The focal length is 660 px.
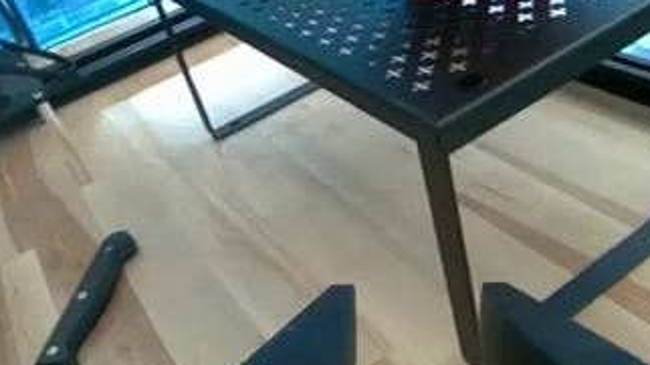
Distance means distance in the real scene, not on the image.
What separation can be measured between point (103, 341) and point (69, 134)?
28.5cm

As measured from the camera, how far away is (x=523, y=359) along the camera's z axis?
3.20 inches

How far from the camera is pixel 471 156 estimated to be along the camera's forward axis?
0.413 m

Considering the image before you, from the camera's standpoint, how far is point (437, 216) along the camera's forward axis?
0.231m

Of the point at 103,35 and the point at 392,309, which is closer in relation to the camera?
the point at 392,309

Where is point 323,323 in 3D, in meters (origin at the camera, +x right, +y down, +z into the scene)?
(0.000, 0.019, 0.087)

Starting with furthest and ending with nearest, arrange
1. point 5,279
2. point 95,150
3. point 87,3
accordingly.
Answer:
point 87,3 → point 95,150 → point 5,279

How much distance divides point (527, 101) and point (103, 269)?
284 millimetres

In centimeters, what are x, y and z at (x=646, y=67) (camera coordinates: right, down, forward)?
(20.7, -7.4, 40.9)

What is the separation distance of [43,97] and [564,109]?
0.462 m

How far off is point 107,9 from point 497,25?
3486 millimetres

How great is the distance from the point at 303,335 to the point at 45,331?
34.9 centimetres

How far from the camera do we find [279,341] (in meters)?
0.082

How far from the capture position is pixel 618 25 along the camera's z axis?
220 mm

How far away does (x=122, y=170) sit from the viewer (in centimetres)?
51.8

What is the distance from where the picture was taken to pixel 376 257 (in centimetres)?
36.1

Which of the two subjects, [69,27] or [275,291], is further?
[69,27]

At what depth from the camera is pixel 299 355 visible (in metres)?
0.077

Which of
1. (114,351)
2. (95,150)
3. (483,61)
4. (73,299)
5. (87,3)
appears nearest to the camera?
(483,61)

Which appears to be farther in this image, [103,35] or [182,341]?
[103,35]

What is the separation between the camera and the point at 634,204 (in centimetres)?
33.9

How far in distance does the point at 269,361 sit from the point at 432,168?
0.481ft

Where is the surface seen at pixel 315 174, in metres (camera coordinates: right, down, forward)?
(-0.005, -0.005, 0.442)
